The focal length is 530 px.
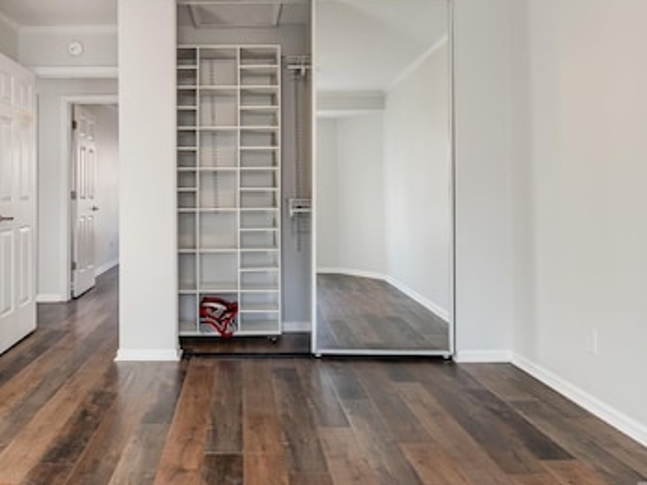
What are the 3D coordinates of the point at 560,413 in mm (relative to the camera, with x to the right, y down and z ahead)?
(1190, 869, 3083)

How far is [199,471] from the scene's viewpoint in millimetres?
2203

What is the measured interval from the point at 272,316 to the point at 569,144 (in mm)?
2388

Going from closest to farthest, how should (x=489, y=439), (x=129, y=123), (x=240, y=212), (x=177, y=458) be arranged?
(x=177, y=458) → (x=489, y=439) → (x=129, y=123) → (x=240, y=212)

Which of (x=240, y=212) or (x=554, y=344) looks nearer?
(x=554, y=344)

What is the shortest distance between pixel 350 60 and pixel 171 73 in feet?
4.10

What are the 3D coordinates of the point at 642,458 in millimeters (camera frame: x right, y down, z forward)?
(1327, 906, 2625)

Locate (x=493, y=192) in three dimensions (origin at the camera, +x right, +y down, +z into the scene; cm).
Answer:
(112, -36, 382)

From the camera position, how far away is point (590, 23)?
2.93m

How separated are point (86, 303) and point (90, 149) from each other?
6.21 ft

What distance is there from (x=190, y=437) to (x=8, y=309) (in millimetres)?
2071

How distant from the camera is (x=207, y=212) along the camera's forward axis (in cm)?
416

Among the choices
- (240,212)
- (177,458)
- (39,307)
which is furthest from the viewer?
(39,307)

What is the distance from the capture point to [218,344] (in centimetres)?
402

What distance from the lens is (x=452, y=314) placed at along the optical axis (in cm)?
387

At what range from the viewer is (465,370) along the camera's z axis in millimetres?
3710

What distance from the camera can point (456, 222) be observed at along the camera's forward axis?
3.80 meters

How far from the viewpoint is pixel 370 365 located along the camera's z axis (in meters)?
3.76

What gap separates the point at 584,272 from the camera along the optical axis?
3137 mm

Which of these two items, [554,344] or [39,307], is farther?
[39,307]

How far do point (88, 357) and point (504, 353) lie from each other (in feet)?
9.41

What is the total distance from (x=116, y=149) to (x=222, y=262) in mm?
3669

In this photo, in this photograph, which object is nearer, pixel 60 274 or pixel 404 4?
pixel 404 4
